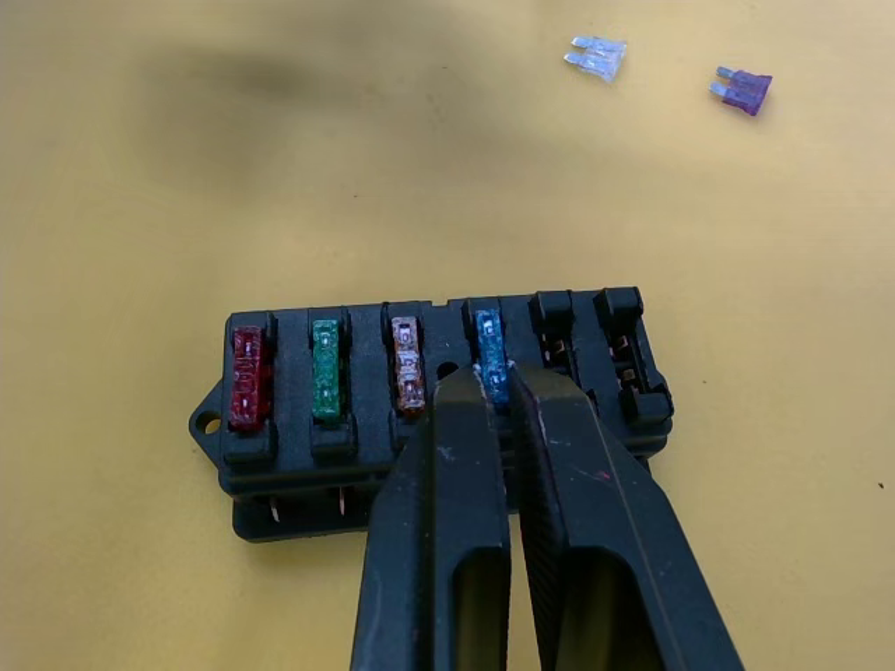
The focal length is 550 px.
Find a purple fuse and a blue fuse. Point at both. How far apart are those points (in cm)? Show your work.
Purple fuse: pixel (743, 90), depth: about 18.4 cm
Blue fuse: pixel (490, 340), depth: about 11.4 cm
Offset in the image plane: about 12.5 cm
Depth offset = 18.4 - 11.4 = 7.0 cm
Straight-line distance = sqrt(offset in the image plane^2 + depth offset^2) = sqrt(12.5^2 + 7.0^2) = 14.3 cm
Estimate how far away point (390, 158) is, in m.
0.160
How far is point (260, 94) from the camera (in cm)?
16.5
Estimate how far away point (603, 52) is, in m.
0.188
